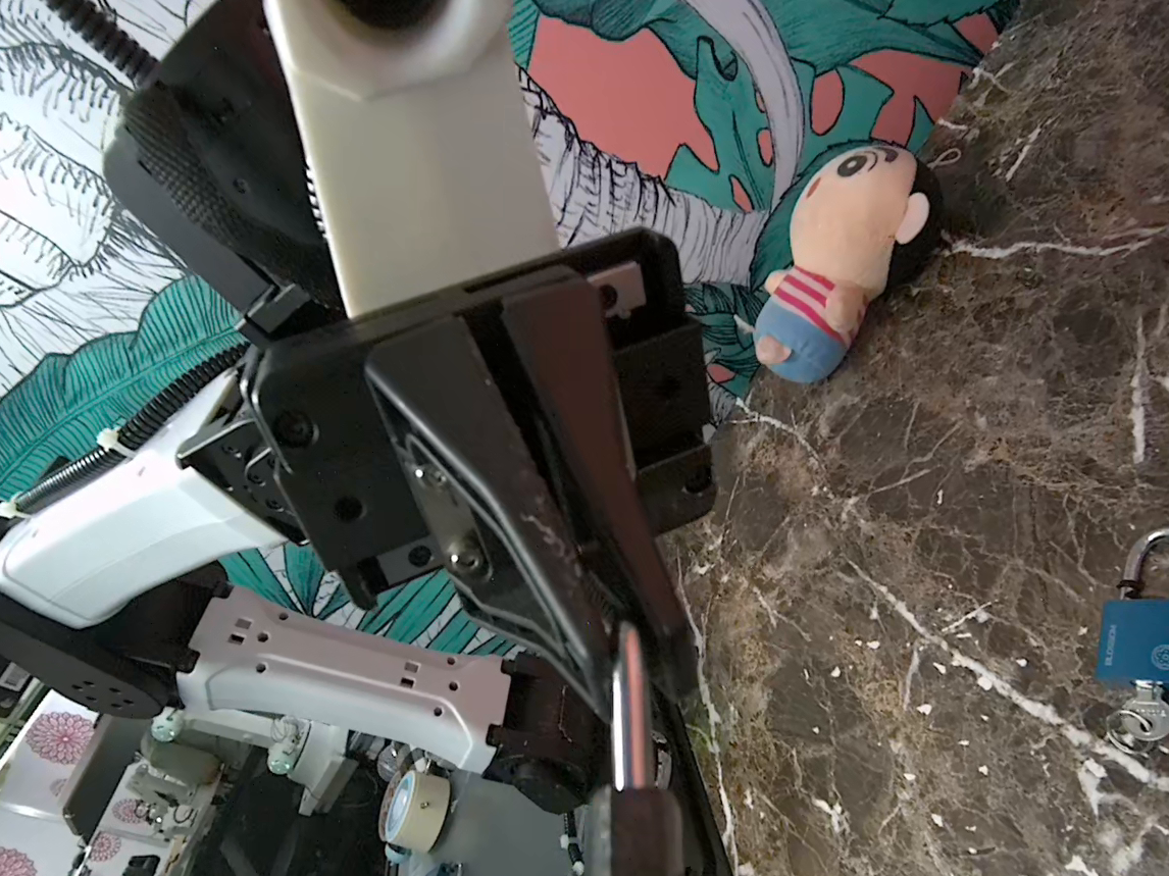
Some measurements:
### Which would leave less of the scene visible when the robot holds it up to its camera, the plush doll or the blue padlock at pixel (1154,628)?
The plush doll.

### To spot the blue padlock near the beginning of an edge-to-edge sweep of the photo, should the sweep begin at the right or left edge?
Right.

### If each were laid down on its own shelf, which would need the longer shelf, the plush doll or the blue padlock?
The plush doll.

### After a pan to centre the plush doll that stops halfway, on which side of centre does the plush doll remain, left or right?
Right.

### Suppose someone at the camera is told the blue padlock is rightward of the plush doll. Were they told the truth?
Yes.

